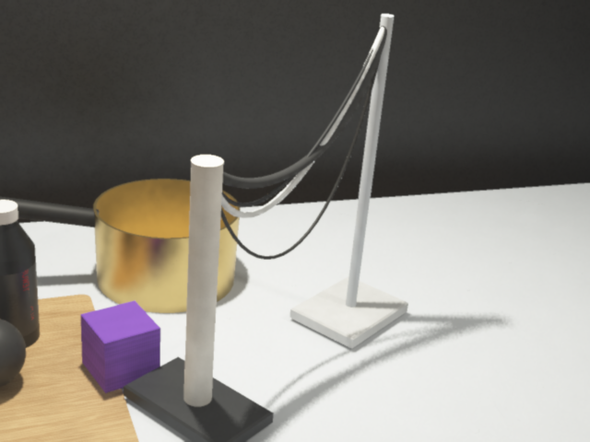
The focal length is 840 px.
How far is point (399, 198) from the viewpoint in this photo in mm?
1306

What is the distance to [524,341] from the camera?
956 mm

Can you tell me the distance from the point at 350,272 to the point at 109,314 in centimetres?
27.5

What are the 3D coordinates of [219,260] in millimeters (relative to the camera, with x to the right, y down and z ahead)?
(-86, 45, 954)

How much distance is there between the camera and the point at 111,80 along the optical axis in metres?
1.179

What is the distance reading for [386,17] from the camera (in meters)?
0.820

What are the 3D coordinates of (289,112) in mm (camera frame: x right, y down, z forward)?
(-9, -167, 1295)

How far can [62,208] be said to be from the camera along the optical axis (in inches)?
37.06

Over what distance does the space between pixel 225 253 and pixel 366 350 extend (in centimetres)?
19.4

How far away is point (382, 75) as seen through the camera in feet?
2.770

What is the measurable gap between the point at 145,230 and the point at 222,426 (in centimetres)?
38.6

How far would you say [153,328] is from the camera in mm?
808

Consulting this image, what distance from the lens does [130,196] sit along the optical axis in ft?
3.415

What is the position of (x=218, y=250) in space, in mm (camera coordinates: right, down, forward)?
(-66, 25, 715)

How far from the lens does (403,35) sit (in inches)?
51.36
